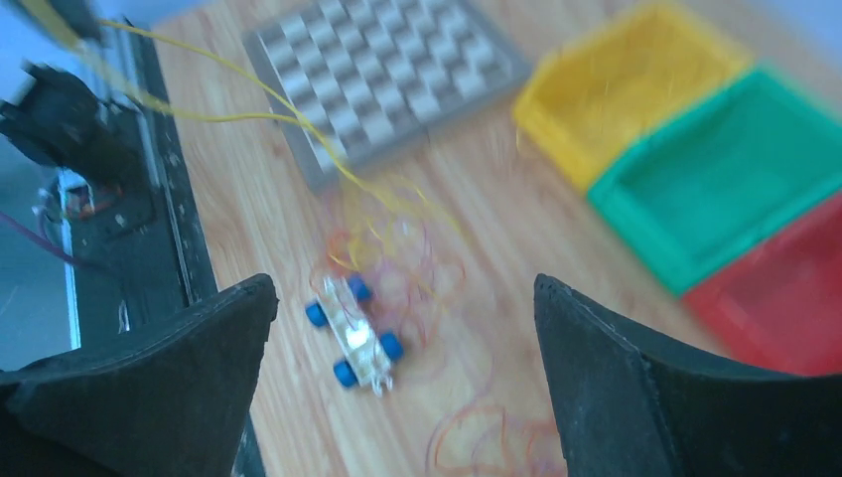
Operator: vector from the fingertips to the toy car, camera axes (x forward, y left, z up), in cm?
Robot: (23.6, 3.4, -8.8)
